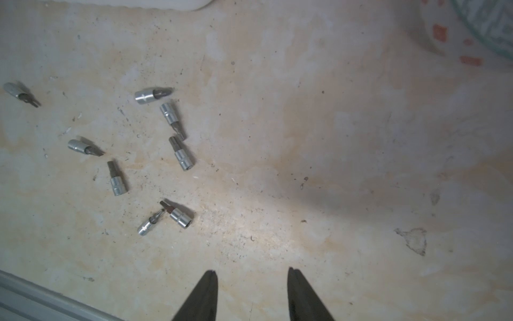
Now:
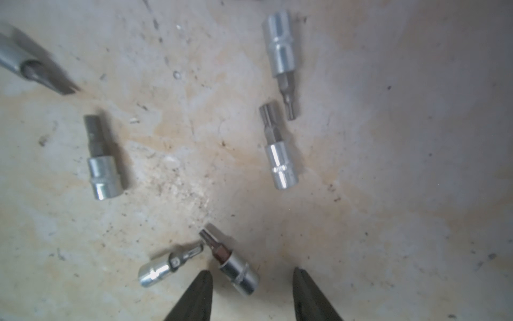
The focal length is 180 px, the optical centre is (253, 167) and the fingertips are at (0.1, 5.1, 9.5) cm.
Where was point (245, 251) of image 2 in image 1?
[184, 208]
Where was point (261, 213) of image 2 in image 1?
[186, 186]
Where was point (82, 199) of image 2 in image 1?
[112, 201]
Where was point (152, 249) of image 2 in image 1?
[144, 218]
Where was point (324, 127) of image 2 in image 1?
[200, 139]
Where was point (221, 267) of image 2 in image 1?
[170, 215]
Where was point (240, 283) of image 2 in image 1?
[180, 220]
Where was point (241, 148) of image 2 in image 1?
[169, 158]
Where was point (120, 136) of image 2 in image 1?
[122, 167]
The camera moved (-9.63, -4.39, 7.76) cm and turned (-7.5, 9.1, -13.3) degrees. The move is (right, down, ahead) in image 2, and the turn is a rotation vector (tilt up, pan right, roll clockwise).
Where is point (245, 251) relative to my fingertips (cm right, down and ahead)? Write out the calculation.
In image 1: (184, 208)
Lens distortion: small
Without the rotation = (184, 208) rotated by (7.5, -9.1, 13.3) degrees = (145, 165)
Parallax in x = 145 − 245 = -100 px
Pixels from centre = 145 − 253 = -108 px
Depth = (focal length × move right − pixels from centre × move ahead) ÷ parallax = (180 × (-9.63) − (-108) × 7.76) ÷ (-100) = (-1733.4 − (-838.08)) ÷ (-100) = -895.32 ÷ (-100) = 9.0 cm
Right of the camera ≈ -0.4 cm
Down from the camera ≈ 3.9 cm
From the fingertips = (right, down, depth) − fingertips = (-0.4, 3.9, 9.0) − (0.1, 5.1, 9.5) = (-0.5, -1.2, -0.5) cm
Between the fingers? maybe
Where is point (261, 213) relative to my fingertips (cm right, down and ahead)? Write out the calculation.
In image 1: (186, 186)
Lens distortion: small
Without the rotation = (186, 186) rotated by (7.5, -9.1, 13.3) degrees = (151, 142)
Parallax in x = 151 − 261 = -110 px
Pixels from centre = 151 − 253 = -102 px
Depth = (focal length × move right − pixels from centre × move ahead) ÷ parallax = (180 × (-9.63) − (-102) × 7.76) ÷ (-110) = (-1733.4 − (-791.52)) ÷ (-110) = -941.88 ÷ (-110) = 8.6 cm
Right of the camera ≈ 0.4 cm
Down from the camera ≈ 2.0 cm
From the fingertips = (right, down, depth) − fingertips = (0.4, 2.0, 8.6) − (0.1, 5.1, 9.5) = (0.3, -3.1, -0.9) cm
Between the fingers? no
